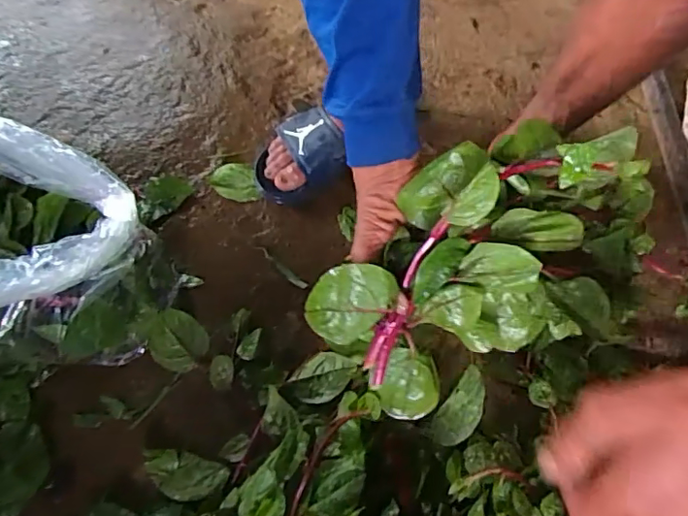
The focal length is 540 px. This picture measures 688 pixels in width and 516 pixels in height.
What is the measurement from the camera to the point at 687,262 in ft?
2.364

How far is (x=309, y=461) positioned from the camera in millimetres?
530

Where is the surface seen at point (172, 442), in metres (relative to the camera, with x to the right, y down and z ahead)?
(-0.191, 0.205, 0.600)

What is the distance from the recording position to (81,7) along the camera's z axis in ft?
3.131

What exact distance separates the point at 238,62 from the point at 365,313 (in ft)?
1.991

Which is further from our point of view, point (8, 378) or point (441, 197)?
point (8, 378)

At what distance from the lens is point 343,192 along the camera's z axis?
734mm

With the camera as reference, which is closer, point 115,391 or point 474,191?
point 474,191

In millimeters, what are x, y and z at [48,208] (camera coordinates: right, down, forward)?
(-325, -55, 593)

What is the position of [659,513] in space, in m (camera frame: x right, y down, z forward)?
(0.175, 0.142, 0.301)

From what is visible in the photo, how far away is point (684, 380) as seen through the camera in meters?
0.288

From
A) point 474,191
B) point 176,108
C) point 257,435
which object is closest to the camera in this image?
point 474,191

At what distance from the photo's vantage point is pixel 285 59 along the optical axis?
89.0 centimetres

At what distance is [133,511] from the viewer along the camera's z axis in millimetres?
569

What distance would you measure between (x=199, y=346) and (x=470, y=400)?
0.324 m

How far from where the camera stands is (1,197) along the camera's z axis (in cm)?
62.9

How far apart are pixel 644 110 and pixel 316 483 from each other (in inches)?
28.45

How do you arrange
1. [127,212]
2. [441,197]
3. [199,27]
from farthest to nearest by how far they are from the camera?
1. [199,27]
2. [127,212]
3. [441,197]

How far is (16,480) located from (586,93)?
0.731 m

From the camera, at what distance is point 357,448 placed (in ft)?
1.674

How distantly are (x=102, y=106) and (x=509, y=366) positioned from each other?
71.3cm

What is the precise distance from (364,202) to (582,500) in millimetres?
265

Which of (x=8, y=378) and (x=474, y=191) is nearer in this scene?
(x=474, y=191)
